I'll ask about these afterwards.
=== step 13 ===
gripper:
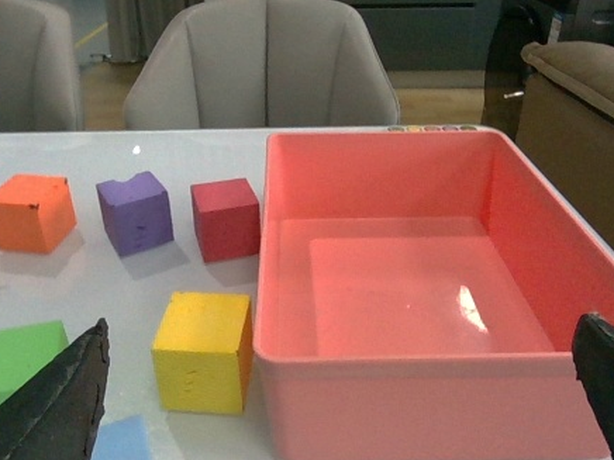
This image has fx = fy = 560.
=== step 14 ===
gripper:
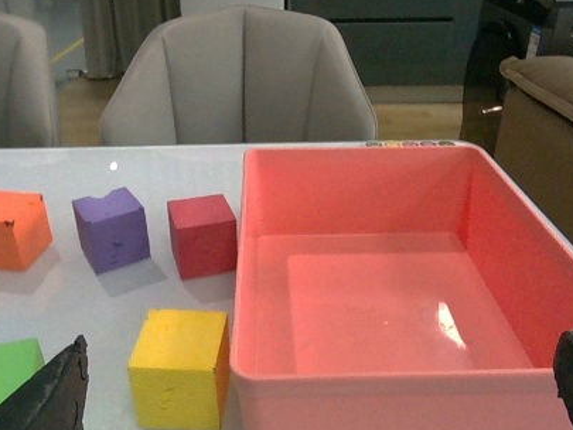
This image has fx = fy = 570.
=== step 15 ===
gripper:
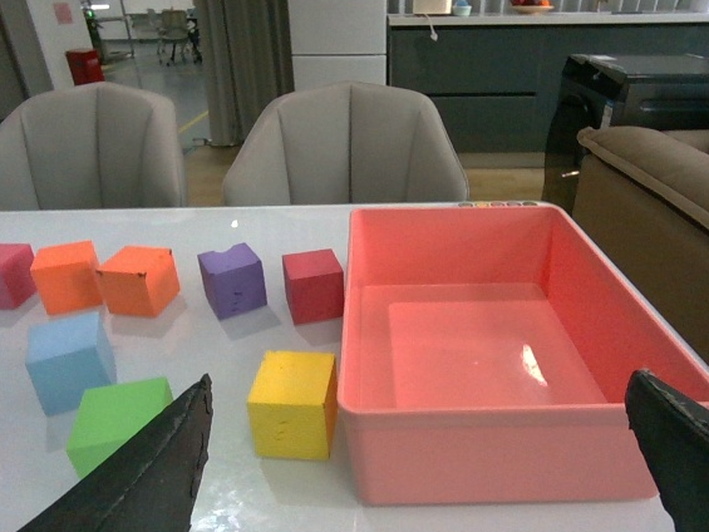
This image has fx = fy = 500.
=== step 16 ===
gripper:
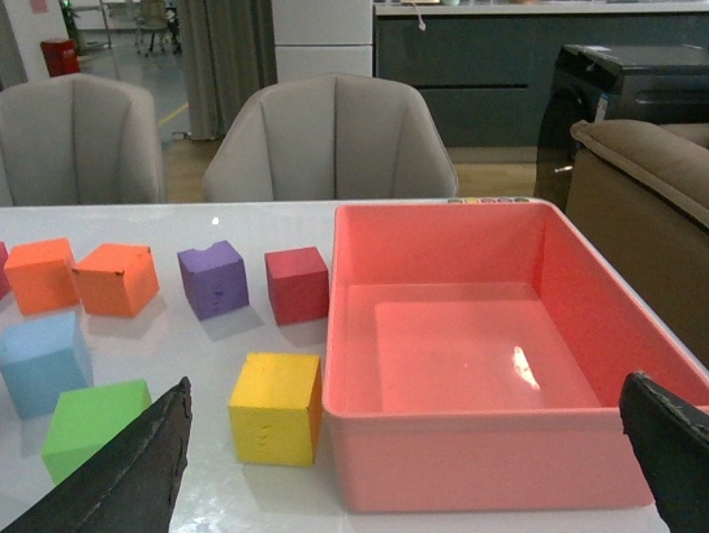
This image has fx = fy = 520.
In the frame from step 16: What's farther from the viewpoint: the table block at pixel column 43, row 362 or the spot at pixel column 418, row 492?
the table block at pixel column 43, row 362
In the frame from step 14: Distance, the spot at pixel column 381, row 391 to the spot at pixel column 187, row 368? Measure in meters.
0.129 meters
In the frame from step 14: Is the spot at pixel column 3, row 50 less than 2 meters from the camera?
yes
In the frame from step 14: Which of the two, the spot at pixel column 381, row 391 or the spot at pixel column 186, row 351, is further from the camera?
the spot at pixel column 186, row 351
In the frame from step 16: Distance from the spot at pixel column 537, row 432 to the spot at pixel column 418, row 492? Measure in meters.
0.093 meters
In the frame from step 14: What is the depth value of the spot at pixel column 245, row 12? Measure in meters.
1.050 meters
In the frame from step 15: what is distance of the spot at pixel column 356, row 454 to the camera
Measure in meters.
0.332 meters
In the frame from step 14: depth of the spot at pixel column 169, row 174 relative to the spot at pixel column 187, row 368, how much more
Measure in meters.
0.416 meters
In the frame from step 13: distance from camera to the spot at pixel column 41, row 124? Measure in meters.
1.002 meters
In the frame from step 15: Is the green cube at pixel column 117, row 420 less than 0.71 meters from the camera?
yes
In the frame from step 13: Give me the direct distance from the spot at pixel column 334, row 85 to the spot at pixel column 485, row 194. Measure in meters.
0.490 meters
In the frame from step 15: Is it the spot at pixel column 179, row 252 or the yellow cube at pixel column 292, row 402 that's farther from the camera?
the spot at pixel column 179, row 252
